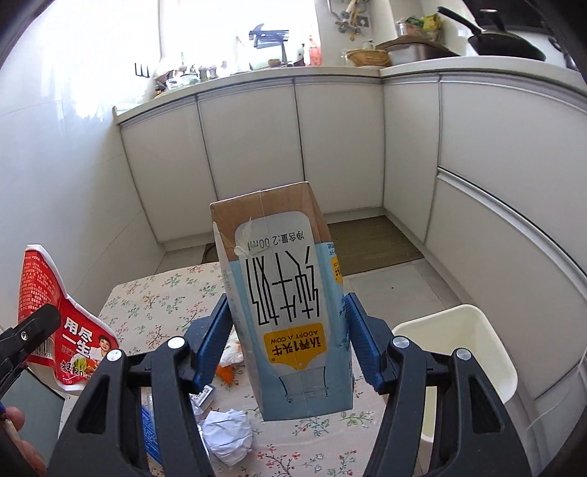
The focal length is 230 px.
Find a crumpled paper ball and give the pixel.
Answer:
(228,435)

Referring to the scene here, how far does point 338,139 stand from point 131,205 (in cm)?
99.9

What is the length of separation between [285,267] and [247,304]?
0.024 metres

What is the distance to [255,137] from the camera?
874mm

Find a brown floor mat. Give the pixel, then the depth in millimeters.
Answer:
(370, 244), 1001 millimeters

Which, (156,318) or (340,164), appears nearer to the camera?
(156,318)

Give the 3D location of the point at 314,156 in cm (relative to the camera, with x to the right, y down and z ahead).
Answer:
(11.4, -38.5, 95.2)

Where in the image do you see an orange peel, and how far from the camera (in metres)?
(224, 371), 0.300 metres

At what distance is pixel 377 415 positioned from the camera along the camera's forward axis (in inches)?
8.85

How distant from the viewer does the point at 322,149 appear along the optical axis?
3.073ft

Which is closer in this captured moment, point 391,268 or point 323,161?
point 391,268

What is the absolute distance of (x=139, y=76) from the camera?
809 mm

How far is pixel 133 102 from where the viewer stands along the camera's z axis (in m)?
0.808

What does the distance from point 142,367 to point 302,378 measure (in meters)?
0.072

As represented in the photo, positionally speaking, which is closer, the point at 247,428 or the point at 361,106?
the point at 247,428

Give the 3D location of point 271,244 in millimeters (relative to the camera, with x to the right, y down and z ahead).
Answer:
(-8, 1, 99)

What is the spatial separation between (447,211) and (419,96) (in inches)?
16.76

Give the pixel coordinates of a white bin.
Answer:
[469,327]

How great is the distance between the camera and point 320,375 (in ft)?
0.313

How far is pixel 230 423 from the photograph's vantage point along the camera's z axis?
20.0cm

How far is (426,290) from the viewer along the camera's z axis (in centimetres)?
72.0
